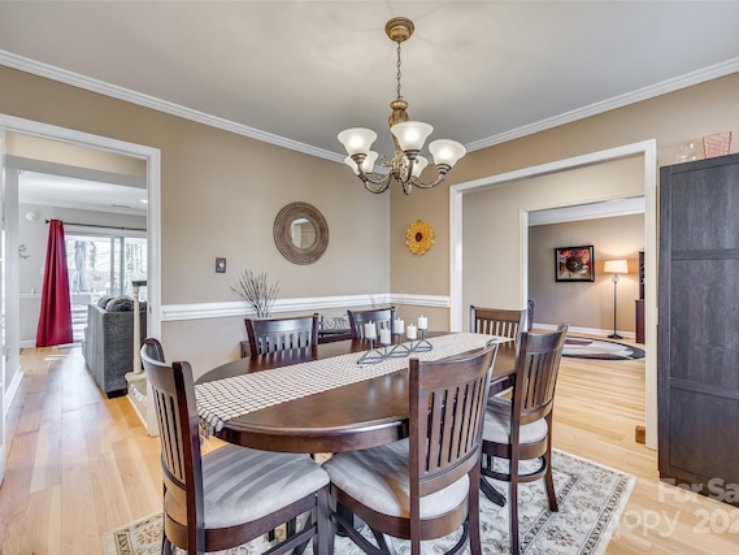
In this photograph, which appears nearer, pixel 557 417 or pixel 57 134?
pixel 57 134

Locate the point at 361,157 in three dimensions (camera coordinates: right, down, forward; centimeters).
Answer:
(-4, -66, 205)

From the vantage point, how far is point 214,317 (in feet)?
10.2

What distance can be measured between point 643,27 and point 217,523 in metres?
2.88

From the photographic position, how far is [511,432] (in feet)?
5.26

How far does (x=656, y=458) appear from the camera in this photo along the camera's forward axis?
94.8 inches

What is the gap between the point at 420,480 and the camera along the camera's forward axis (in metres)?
1.13

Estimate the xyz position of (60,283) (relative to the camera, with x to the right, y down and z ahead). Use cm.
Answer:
(-517, 11, 632)

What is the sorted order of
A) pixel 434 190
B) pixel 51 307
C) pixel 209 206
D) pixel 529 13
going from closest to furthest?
pixel 529 13
pixel 209 206
pixel 434 190
pixel 51 307

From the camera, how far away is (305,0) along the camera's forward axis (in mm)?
1737

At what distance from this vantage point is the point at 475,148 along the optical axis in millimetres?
3605

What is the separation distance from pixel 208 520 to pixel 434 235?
329cm

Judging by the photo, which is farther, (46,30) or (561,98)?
(561,98)

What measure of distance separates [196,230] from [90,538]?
2020 millimetres

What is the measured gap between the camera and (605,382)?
4019 millimetres

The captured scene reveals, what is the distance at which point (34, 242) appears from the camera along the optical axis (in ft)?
21.0

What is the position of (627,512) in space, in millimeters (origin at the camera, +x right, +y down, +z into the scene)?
(1323, 1202, 1871)

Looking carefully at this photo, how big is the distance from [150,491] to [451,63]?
3.03 meters

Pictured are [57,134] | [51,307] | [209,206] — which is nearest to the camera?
[57,134]

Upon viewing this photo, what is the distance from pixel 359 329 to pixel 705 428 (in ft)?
6.80

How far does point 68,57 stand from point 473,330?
3.15 metres

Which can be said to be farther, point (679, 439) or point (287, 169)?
point (287, 169)

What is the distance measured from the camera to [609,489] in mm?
2063
